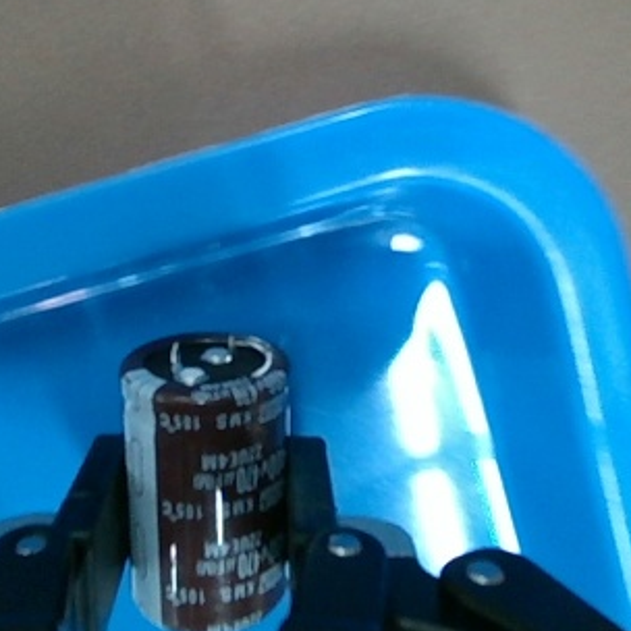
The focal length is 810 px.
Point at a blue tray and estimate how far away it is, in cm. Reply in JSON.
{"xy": [565, 189], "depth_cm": 12.7}
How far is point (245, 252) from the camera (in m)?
0.161
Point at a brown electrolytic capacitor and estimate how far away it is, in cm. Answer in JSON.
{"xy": [204, 478], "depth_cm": 13.3}
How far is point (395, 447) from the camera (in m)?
0.169
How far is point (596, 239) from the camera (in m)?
0.128
